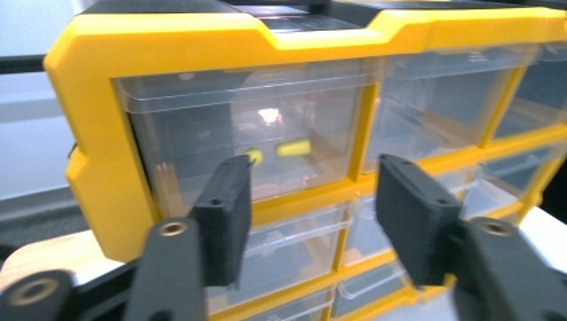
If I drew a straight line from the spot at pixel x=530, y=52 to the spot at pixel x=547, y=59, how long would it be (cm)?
~2.0 centimetres
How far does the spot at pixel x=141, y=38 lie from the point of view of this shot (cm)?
~9.3 centimetres
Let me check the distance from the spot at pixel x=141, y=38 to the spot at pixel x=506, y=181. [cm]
~34.7 centimetres
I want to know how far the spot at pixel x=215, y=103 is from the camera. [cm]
~11.6 centimetres
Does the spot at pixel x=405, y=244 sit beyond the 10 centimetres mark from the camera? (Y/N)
N
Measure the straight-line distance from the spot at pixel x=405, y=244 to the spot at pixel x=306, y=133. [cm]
~8.7 centimetres
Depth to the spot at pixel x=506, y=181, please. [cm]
~29.6 centimetres
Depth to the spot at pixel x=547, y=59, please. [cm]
~18.6 centimetres
